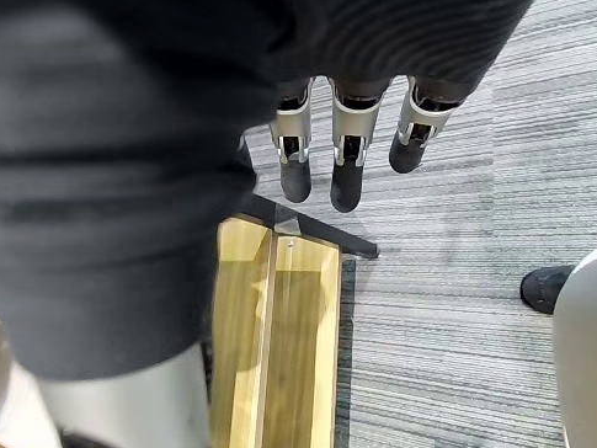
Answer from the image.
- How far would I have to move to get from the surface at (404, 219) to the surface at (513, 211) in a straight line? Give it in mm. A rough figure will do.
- The surface at (513, 211) lies at a distance from the surface at (404, 219) of about 162 millimetres.
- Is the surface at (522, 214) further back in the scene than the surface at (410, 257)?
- No.
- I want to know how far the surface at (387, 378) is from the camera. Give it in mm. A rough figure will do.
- Along the camera's viewing axis, the surface at (387, 378) is 588 millimetres out.
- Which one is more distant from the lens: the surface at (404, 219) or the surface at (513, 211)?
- When the surface at (404, 219) and the surface at (513, 211) are compared by camera distance, the farther is the surface at (404, 219).
